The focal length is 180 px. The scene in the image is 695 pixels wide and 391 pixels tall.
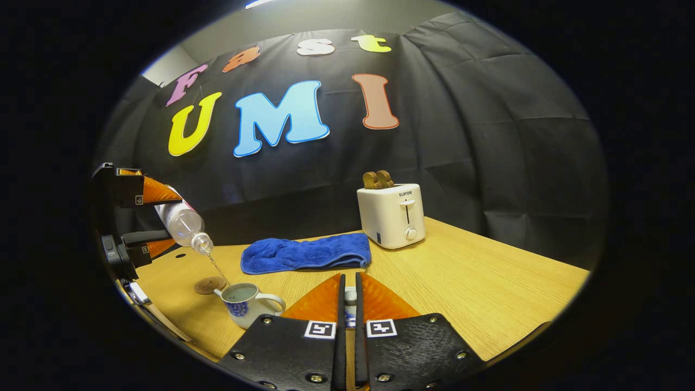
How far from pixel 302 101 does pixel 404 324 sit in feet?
2.449

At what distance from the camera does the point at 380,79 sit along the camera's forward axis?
1.995 ft

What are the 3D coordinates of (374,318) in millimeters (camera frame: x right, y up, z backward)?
(14, -74, -74)

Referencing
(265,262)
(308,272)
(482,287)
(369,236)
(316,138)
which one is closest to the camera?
(482,287)

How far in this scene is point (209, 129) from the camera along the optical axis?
512 mm

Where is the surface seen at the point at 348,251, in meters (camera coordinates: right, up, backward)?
(-0.001, -0.129, -0.367)

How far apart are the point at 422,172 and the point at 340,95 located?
50.2cm

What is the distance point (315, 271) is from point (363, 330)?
0.324 m

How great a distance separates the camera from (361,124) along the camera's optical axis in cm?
61.7

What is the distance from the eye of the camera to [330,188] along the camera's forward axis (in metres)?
0.624

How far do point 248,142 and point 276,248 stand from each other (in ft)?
1.500

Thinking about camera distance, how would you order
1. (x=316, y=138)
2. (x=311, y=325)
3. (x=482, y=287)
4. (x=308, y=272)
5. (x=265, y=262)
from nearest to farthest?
(x=311, y=325)
(x=482, y=287)
(x=308, y=272)
(x=265, y=262)
(x=316, y=138)

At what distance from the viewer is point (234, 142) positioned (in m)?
0.544

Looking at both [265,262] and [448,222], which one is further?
[448,222]

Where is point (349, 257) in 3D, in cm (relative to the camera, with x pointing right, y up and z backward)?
(0.2, -13.9, -35.6)

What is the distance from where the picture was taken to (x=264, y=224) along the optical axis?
1.980ft

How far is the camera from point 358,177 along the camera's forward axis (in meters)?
0.637

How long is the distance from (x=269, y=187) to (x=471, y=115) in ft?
2.710

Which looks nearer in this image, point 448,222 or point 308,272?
point 308,272

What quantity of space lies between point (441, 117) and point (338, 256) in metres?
0.695

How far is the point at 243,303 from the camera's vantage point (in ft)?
0.477

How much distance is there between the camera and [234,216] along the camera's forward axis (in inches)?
22.79

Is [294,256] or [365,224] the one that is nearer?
[294,256]
